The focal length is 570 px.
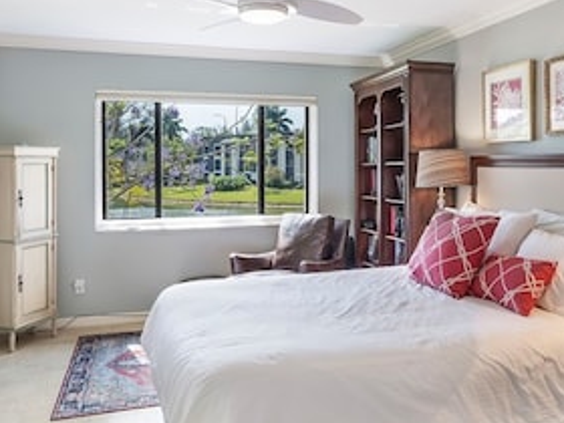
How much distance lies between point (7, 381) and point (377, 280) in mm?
2545

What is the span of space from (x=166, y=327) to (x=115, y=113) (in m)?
3.16

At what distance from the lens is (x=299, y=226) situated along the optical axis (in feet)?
16.4

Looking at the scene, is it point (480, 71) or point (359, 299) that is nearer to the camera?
point (359, 299)

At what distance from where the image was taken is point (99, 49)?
16.5ft

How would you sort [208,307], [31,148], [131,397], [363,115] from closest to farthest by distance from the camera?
[208,307] → [131,397] → [31,148] → [363,115]

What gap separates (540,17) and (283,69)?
2.63m

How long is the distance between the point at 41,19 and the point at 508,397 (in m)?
3.98

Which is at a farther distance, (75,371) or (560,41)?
(75,371)

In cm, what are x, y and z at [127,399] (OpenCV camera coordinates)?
(-92, 112, 365)

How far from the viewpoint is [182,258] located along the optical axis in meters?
5.42

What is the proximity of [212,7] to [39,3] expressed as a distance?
1.16 m

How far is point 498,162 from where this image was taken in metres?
3.82

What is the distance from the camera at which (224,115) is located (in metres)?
5.56

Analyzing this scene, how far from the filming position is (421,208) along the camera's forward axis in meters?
4.36

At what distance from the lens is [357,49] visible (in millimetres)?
5244

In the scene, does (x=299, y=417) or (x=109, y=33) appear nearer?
(x=299, y=417)

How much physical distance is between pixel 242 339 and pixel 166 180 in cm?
350

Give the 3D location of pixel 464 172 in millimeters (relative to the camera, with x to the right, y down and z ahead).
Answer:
(1316, -290, 4033)

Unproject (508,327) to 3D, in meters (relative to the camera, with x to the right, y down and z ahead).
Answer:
(0.94, 0.47, 2.35)

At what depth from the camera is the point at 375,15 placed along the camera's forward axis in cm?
400

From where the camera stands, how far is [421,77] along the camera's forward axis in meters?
4.28

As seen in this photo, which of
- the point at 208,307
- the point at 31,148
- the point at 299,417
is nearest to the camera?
the point at 299,417
